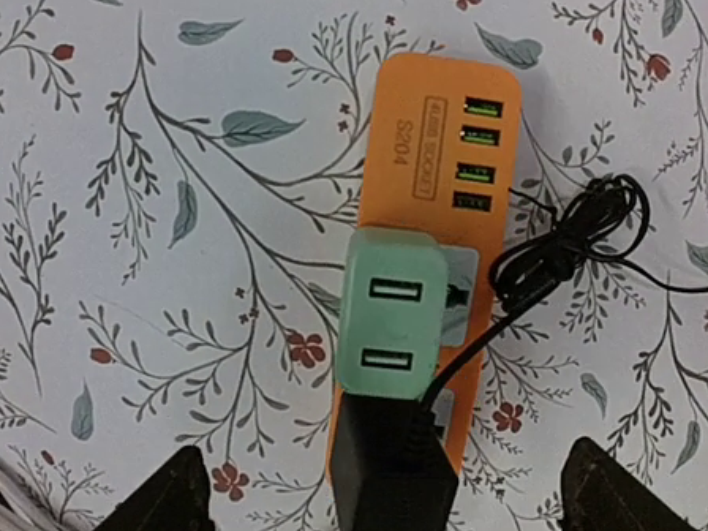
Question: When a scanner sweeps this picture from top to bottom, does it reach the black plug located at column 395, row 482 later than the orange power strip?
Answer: yes

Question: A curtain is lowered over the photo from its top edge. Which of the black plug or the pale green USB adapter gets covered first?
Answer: the pale green USB adapter

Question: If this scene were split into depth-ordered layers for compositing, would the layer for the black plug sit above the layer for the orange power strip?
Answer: yes

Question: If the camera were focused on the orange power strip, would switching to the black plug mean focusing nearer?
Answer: yes

